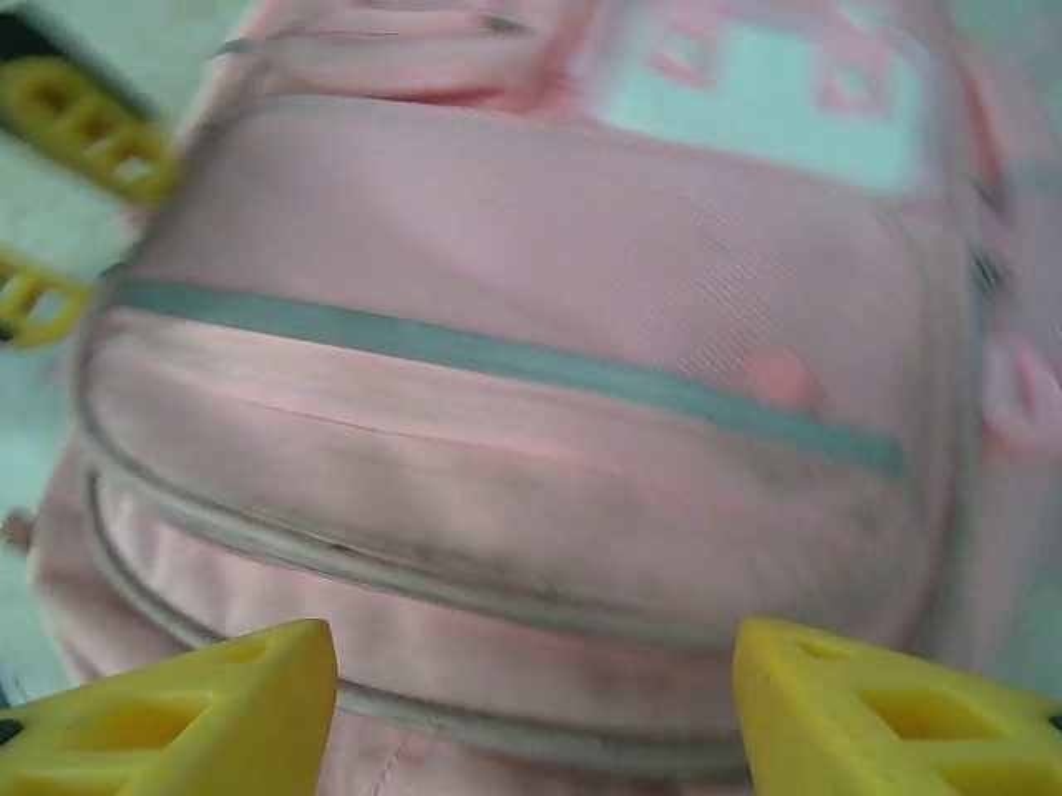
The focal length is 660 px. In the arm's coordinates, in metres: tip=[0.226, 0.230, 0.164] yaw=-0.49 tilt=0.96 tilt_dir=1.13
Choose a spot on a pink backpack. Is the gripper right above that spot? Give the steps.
Pink backpack: at (543, 340)
Spot straight below the gripper: (554, 696)
Error right in the picture ≈ 0.000 m
Error up in the picture ≈ 0.087 m
Picture right, in the arm's axes = (cos(yaw), sin(yaw)) = (cos(-0.49), sin(-0.49)) = (0.882, -0.471)
Picture up, in the arm's axes = (-sin(yaw), cos(yaw)) = (0.471, 0.882)
Move = error right × picture right + error up × picture up = 0.000 × (0.882, -0.471) + 0.087 × (0.471, 0.882) = (0.041, 0.077) m
Target = tip + move = (0.226, 0.230) + (0.041, 0.077) = (0.267, 0.307) m
Distance to move = √(0.041² + 0.077²) = 0.087 m
Lined up (within 0.02 m)? 0.087 ≥ 0.02, so no
